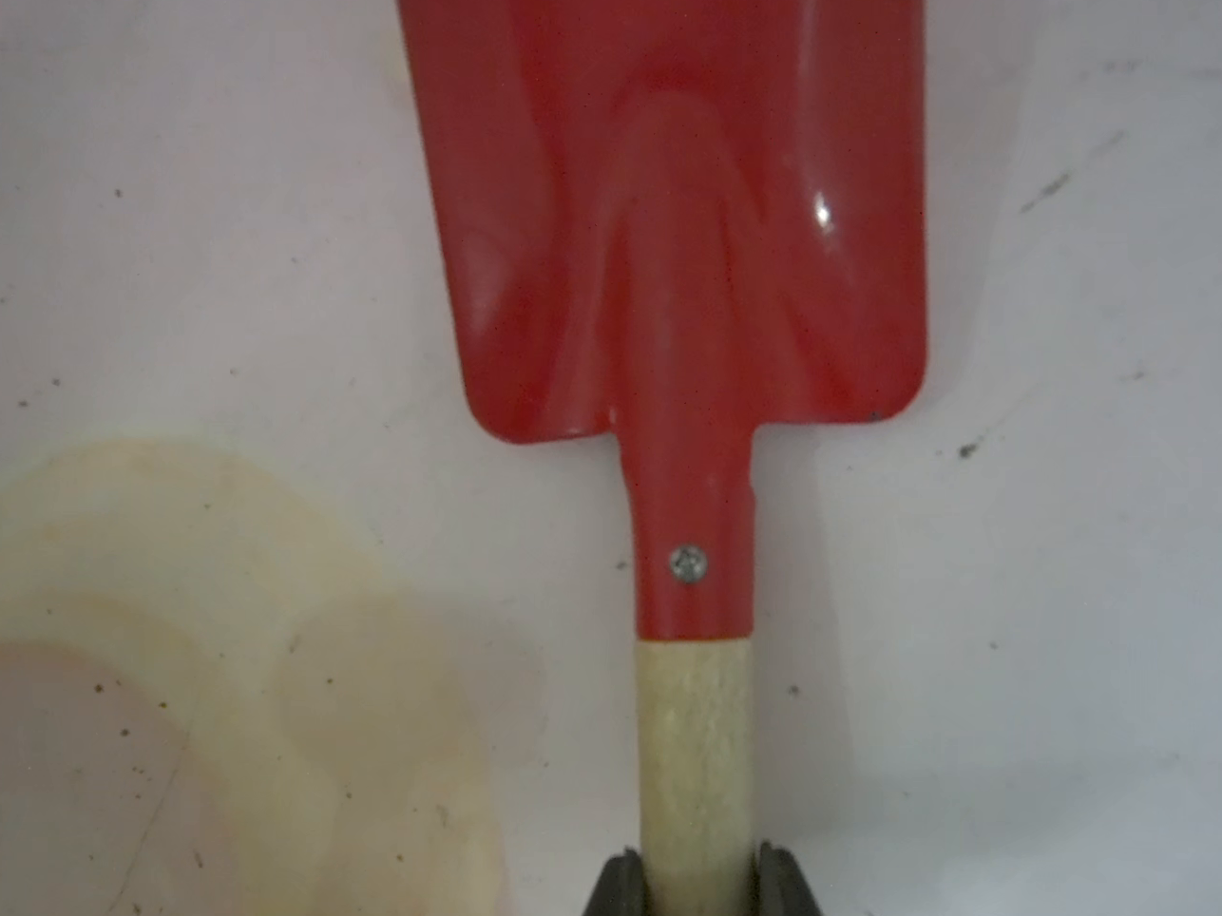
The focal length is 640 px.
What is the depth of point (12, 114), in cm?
12.9
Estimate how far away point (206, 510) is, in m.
0.124
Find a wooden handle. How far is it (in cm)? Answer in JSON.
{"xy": [697, 839], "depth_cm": 8.4}
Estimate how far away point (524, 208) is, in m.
0.094
